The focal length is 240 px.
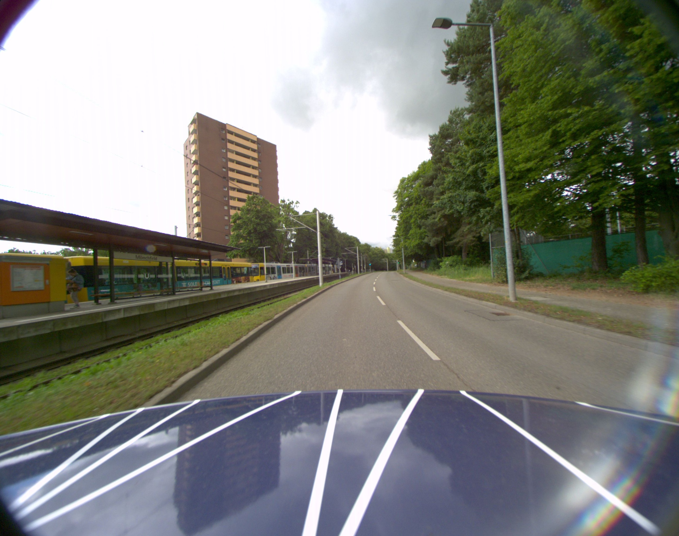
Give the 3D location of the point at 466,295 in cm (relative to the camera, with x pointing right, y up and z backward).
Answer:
(585, -116, -1111)

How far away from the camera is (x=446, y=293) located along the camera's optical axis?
12.4 m

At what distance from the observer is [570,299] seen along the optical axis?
8458 mm

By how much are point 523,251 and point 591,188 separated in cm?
567

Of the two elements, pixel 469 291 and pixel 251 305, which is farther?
pixel 251 305

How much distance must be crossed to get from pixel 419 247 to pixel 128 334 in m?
29.3

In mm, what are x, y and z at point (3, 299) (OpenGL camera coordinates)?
(-10475, -883, -7394)

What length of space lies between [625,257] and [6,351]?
22.8 metres

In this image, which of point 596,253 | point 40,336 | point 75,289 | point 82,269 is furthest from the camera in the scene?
point 82,269

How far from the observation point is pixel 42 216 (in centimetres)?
709

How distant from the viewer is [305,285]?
3186 cm

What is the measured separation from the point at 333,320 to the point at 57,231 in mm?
9708

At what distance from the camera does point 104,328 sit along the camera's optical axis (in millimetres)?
8177

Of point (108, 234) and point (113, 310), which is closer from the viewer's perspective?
point (113, 310)

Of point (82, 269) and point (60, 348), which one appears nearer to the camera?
point (60, 348)

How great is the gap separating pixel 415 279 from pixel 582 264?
11754 millimetres

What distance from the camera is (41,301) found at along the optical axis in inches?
325

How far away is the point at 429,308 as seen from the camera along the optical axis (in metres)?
9.06

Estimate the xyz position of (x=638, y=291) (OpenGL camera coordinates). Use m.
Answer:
(9.01, -0.65, -7.22)

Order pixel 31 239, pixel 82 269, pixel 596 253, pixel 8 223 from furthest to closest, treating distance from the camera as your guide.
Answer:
pixel 82 269 → pixel 596 253 → pixel 31 239 → pixel 8 223

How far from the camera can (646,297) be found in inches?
278

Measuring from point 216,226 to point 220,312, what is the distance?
59.1 m

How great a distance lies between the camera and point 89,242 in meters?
9.60
